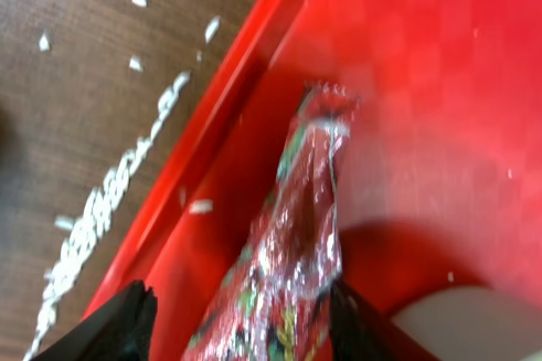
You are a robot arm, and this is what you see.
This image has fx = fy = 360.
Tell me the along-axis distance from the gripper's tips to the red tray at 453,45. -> 6.0 cm
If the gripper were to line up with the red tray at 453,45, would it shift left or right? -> Right
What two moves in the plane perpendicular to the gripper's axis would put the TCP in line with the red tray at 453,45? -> Right: 7.4 cm, up: 5.7 cm
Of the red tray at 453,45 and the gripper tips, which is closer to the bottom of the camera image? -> The gripper tips
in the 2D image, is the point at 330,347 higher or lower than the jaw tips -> Lower
